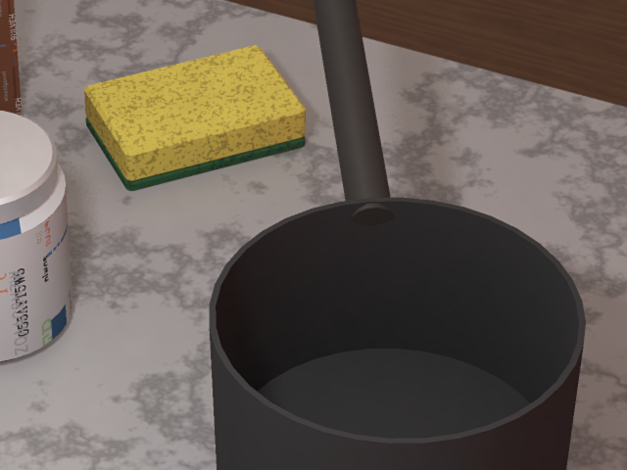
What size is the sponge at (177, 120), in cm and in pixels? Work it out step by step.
Actual span ~ 11.0 cm
Endpoints: (96, 141), (293, 92)
Span in the image = sqrt((293 - 96)**2 + (141 - 92)**2) = 203 px
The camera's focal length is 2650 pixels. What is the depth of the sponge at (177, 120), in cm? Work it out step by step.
Depth = focal length * actual span / span in the image = 2650 * 11.0 / 203 = 143.6 cm
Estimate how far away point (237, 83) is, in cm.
144.9
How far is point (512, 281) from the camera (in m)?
1.259
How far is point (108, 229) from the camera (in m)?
1.392
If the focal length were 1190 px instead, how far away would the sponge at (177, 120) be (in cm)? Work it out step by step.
Depth = focal length * actual span / span in the image = 1190 * 11.0 / 203 = 64.5 cm
